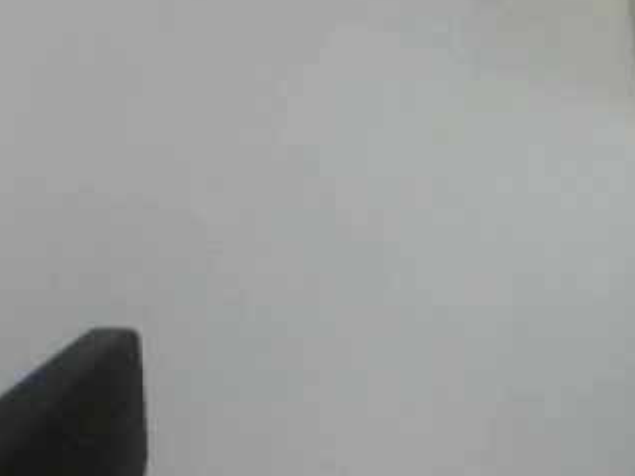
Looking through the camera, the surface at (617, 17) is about 0.492 m away.
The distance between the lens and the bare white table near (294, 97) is 0.463 m.
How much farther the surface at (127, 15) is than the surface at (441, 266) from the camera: 0.082 m.
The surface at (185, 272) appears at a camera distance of 0.411 m.
